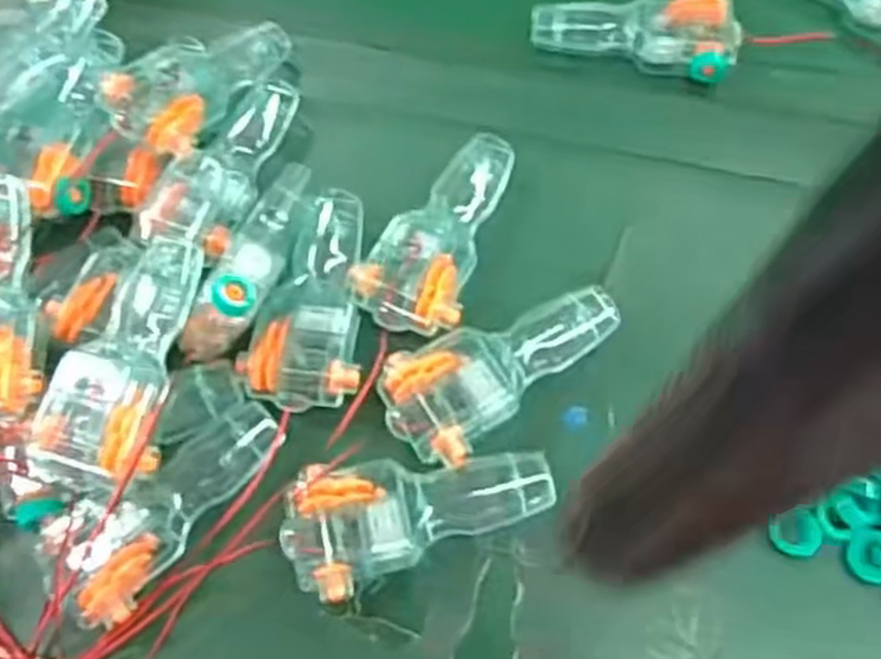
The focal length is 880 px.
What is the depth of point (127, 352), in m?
0.411
